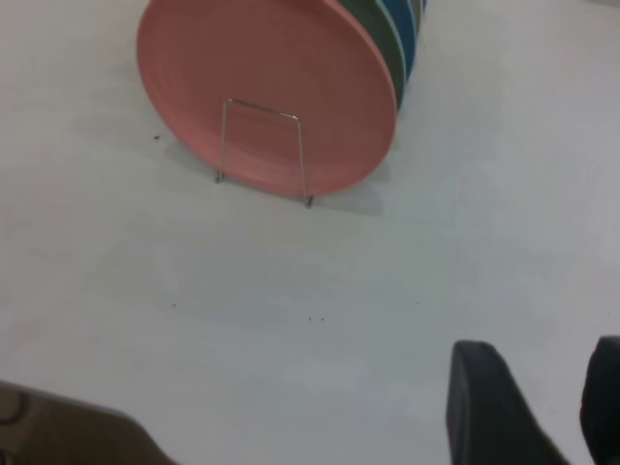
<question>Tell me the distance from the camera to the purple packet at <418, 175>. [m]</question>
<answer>I don't see the purple packet anywhere in the frame.</answer>
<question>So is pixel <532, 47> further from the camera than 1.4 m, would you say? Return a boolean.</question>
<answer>false</answer>
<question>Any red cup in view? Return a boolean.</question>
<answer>false</answer>
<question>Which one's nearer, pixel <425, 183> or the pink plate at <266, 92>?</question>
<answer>the pink plate at <266, 92></answer>
